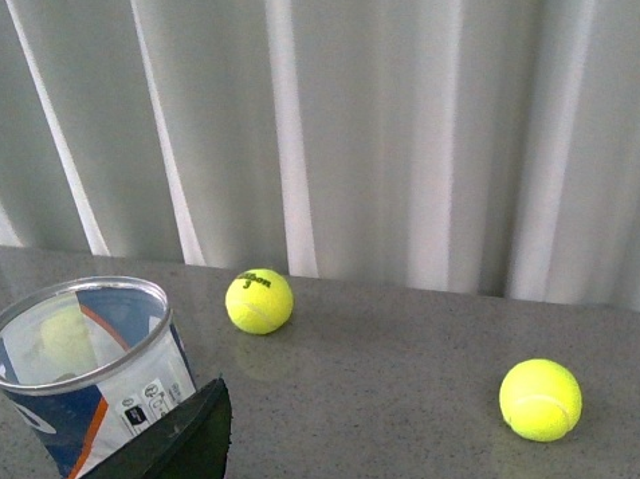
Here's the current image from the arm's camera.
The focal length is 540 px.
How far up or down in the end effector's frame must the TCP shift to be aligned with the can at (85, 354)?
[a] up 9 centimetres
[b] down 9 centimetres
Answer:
[b] down 9 centimetres
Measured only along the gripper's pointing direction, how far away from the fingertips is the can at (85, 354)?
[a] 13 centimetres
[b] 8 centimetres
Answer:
[a] 13 centimetres
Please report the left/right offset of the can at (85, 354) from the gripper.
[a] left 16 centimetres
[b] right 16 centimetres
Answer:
[a] left 16 centimetres
